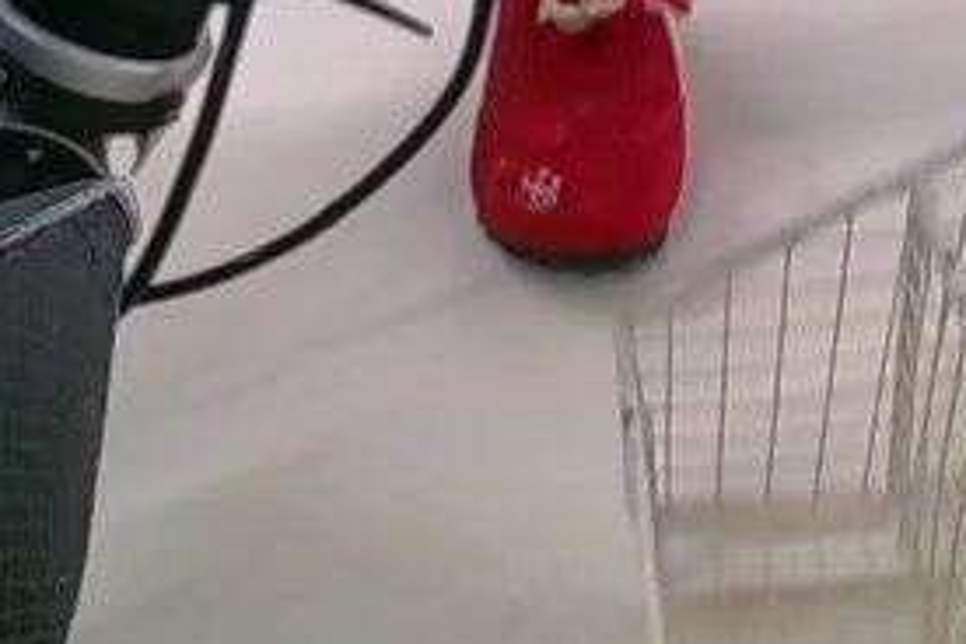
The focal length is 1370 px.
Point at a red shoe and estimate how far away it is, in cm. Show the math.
Location: (582, 124)
Opposite edges: (489, 73), (682, 77)
Apparent size = sqrt((682 - 489)**2 + (77 - 73)**2) = 193 px
Real size ~ 6.7 cm
Distance = focal length * real size / apparent size = 1370 * 6.7 / 193 = 47.6 cm
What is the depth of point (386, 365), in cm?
43.2
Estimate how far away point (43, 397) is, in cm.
8.3
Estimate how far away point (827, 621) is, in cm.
35.4
